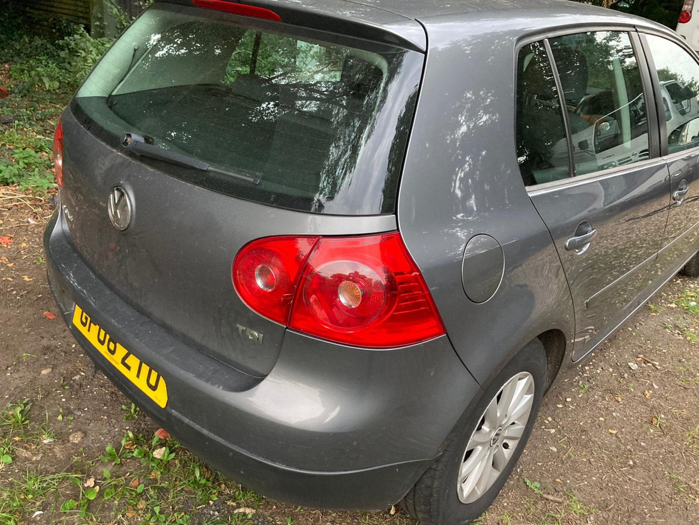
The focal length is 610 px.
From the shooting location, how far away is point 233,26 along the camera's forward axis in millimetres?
1803

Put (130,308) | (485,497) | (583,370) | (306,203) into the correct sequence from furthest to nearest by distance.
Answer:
(583,370), (485,497), (130,308), (306,203)

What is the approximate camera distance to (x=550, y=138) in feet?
6.48

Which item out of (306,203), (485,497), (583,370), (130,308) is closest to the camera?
(306,203)

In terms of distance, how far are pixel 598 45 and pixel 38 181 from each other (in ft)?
12.2

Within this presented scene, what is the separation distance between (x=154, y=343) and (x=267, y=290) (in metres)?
0.44

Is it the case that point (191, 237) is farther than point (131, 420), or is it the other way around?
point (131, 420)

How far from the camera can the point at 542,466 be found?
247 centimetres

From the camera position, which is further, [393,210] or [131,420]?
[131,420]

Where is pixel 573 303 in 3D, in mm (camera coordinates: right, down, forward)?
(794, 144, 2143)

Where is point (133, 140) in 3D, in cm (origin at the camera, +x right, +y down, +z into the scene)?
(-62, -35, 174)

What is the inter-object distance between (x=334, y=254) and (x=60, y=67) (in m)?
6.71

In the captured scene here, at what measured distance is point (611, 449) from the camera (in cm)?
261

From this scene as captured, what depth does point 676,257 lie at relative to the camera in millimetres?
3355

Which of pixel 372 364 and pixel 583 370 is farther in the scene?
pixel 583 370

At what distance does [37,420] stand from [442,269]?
1.74 m

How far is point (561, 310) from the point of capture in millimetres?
2057

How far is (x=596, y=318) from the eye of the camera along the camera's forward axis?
8.07 feet

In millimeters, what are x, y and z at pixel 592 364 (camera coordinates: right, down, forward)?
(1297, 542, 3227)

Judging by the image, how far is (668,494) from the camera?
2.41 meters

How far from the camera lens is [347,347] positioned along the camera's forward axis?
4.85 ft

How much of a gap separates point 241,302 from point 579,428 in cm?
187

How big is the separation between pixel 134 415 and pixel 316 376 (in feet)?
4.03
